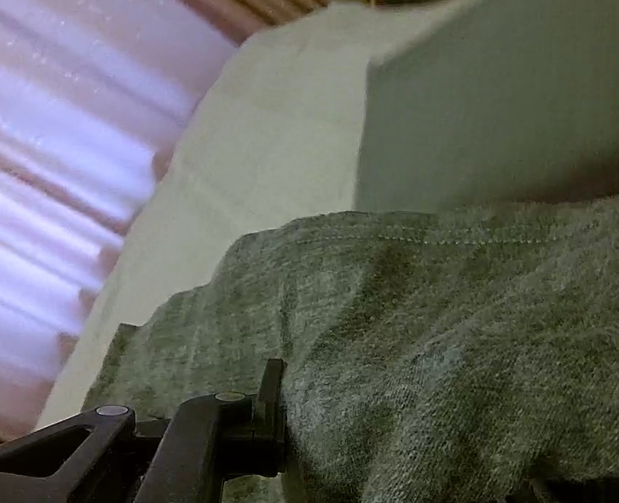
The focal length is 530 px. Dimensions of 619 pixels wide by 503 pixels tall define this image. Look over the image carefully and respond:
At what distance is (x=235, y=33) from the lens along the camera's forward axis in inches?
75.97

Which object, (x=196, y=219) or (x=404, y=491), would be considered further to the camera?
(x=196, y=219)

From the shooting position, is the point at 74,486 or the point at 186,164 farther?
the point at 186,164

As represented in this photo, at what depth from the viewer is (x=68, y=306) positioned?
2050mm

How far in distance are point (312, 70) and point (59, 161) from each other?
1.265 metres

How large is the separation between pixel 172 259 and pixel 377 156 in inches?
30.31

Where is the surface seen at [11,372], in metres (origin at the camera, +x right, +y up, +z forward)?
(-1.262, -0.514, 2.018)

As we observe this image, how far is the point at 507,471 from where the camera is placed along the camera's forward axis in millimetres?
65

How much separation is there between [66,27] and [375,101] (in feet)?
5.423

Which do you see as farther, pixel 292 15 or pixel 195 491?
pixel 292 15

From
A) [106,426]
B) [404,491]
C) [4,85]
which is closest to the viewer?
[404,491]

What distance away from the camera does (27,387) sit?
2.059 m

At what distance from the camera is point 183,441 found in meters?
0.082

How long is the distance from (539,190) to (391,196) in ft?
0.429

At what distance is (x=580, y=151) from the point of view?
1.131 ft

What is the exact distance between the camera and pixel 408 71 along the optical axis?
0.509 m

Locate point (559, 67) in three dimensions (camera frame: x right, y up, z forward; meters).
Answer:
(0.194, 0.143, 0.372)

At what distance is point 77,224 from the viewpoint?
1.976 metres

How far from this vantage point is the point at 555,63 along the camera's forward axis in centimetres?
37.5

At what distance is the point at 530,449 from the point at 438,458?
0.041 ft

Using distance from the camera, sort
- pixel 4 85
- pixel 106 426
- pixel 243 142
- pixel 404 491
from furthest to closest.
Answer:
pixel 4 85
pixel 243 142
pixel 106 426
pixel 404 491

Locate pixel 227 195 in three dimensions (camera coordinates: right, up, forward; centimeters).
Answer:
(-16.3, 11.2, 107.8)

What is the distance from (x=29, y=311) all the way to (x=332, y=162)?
1.694 meters
